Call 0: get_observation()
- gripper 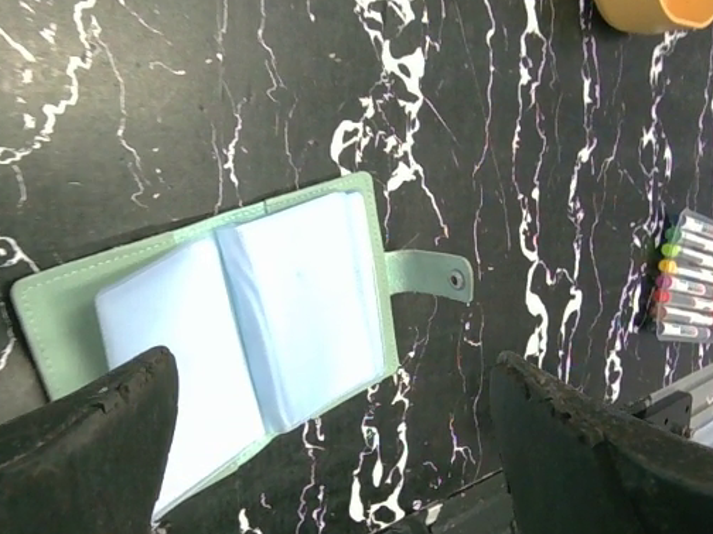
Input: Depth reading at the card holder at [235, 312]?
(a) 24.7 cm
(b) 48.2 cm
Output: (a)
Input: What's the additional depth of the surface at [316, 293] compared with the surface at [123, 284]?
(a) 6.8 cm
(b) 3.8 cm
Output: (a)
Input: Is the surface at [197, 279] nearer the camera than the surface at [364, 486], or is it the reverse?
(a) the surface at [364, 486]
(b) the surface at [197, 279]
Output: (b)
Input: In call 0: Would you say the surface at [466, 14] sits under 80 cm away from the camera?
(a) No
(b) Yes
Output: (b)
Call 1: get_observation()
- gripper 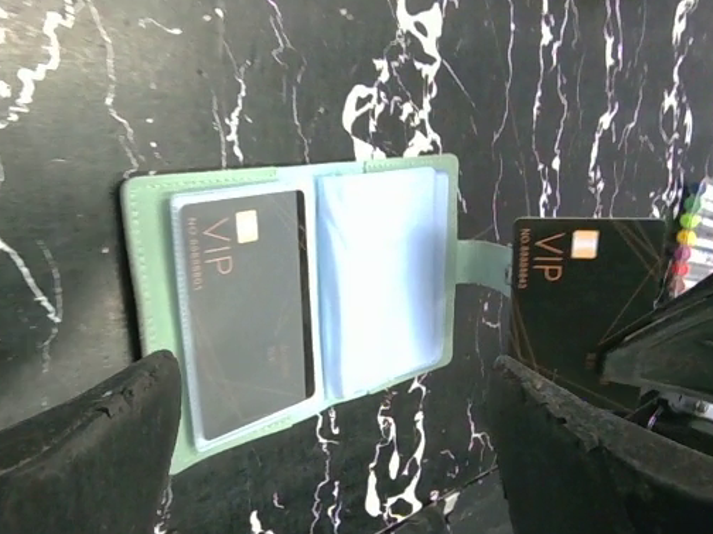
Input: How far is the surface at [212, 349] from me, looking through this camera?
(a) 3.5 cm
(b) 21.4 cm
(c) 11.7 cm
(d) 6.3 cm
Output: (b)
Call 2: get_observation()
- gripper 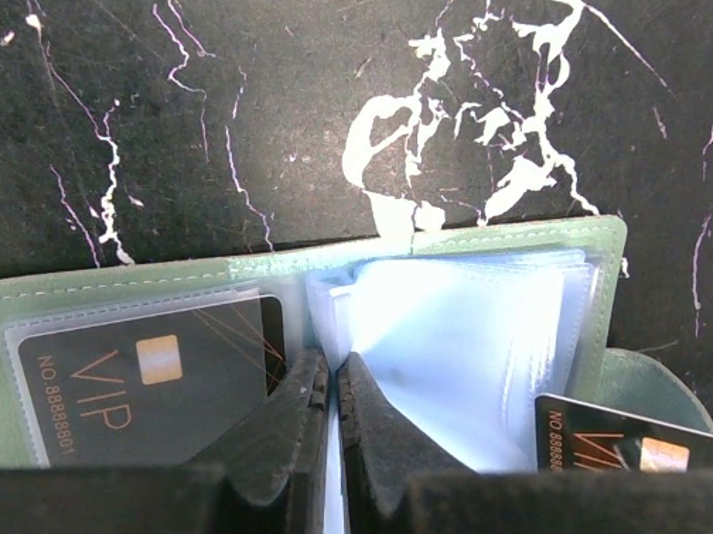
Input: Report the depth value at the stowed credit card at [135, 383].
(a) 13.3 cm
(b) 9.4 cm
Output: (a)
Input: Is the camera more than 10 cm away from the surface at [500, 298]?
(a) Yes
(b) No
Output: (a)
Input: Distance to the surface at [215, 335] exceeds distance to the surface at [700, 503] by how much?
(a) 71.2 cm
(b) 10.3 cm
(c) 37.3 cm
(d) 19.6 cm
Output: (b)
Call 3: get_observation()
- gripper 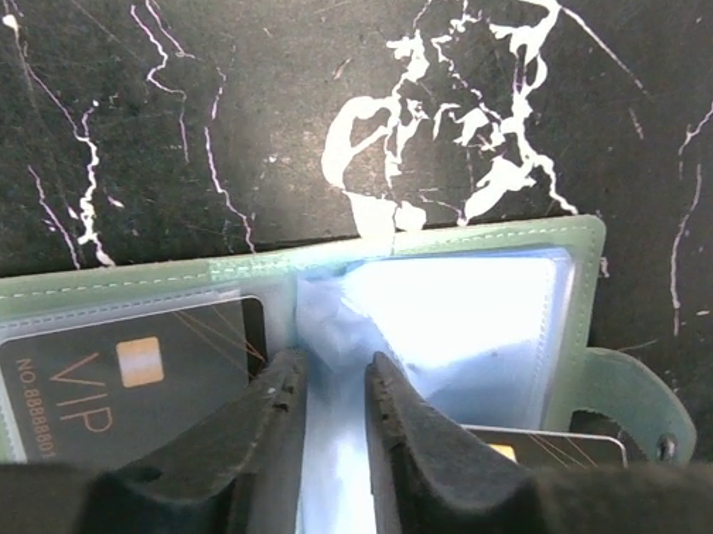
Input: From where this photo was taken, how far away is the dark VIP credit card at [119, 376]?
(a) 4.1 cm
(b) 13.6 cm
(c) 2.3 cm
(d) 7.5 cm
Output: (b)
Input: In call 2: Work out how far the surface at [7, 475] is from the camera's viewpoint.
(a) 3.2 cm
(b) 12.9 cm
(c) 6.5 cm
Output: (a)
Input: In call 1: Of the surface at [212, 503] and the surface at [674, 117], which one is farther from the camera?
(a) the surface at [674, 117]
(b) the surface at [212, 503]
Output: (a)
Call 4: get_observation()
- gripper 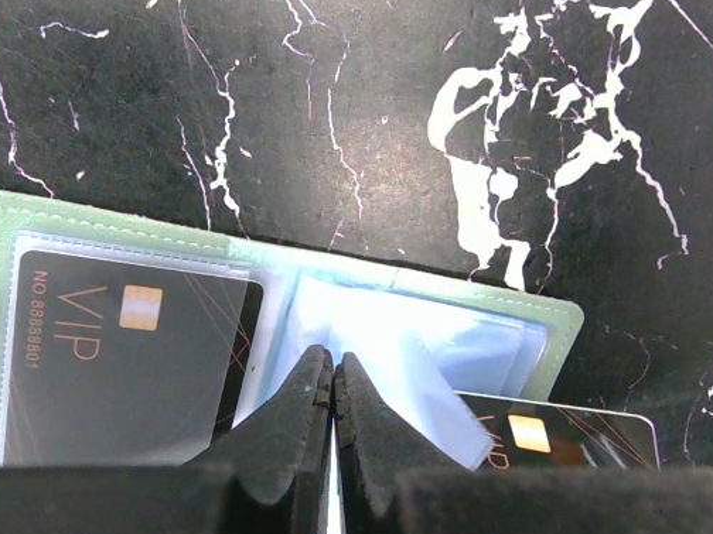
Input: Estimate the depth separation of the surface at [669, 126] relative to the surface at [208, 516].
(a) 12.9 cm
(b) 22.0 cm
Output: (a)
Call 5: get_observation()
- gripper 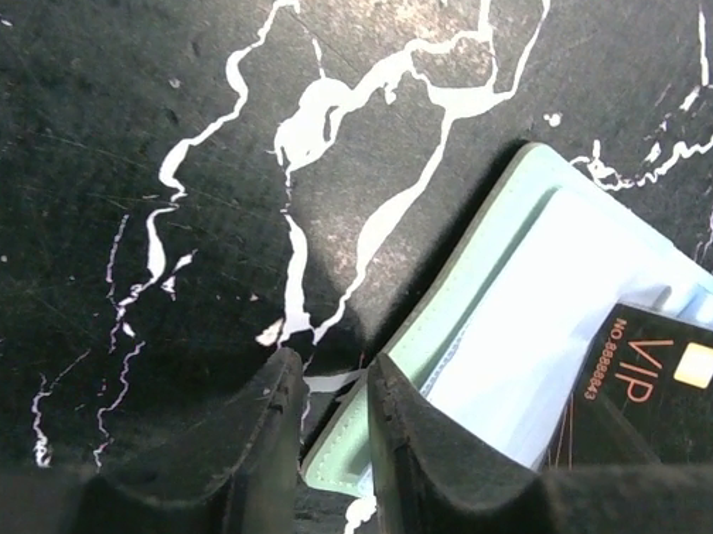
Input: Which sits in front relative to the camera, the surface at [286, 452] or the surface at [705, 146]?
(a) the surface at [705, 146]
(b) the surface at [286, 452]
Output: (b)
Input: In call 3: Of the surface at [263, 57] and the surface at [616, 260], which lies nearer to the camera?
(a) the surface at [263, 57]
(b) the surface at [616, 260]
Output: (a)
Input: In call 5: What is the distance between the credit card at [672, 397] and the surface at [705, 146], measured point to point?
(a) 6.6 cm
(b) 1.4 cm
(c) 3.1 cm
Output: (a)
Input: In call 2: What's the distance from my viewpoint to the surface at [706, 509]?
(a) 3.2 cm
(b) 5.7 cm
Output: (a)
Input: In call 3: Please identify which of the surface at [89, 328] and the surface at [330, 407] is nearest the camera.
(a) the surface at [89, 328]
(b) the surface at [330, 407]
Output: (a)
